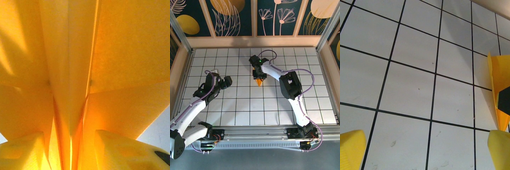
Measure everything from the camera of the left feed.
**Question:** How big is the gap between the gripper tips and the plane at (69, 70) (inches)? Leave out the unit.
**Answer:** 1.8

